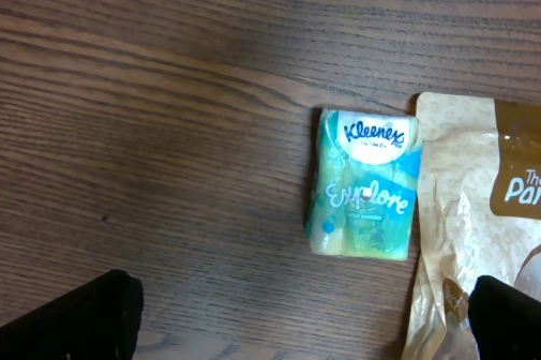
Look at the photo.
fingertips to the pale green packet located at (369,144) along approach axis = 3.4 inches
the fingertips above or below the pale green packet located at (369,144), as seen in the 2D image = below
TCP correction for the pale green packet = right: 1.3 inches and up: 0.3 inches
